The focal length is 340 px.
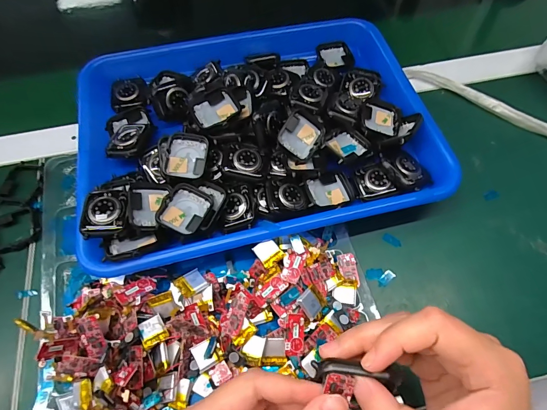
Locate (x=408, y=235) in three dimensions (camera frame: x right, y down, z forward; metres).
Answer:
(0.123, 0.028, 0.309)

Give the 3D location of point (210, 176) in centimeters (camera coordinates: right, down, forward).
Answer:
(-5.6, -2.5, 30.1)

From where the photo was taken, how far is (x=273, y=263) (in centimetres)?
27.0

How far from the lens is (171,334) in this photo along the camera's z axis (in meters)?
0.251

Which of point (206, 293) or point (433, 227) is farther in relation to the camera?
point (433, 227)

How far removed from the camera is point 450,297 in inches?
11.19

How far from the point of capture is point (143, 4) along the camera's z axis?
1025mm

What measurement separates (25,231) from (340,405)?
316 millimetres

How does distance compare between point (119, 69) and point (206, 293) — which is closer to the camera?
point (206, 293)

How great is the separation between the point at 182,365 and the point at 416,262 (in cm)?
20.7

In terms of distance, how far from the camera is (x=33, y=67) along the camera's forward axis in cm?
139.1

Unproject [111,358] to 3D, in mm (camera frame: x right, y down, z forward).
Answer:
(-114, 108, 239)

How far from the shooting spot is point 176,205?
284 millimetres

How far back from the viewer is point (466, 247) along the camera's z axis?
1.002 ft

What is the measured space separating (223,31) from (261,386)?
1190 millimetres

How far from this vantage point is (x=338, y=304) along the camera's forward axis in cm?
25.9

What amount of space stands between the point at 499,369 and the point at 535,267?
18.5cm

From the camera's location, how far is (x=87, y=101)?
0.336m

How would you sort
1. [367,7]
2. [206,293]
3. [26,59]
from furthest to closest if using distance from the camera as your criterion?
1. [367,7]
2. [26,59]
3. [206,293]

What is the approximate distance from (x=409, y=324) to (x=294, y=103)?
22.3 centimetres

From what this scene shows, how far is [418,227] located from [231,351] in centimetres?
19.6

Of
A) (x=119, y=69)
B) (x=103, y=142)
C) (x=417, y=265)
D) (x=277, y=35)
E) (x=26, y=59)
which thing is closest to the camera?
(x=417, y=265)

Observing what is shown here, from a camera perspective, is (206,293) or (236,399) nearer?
(236,399)
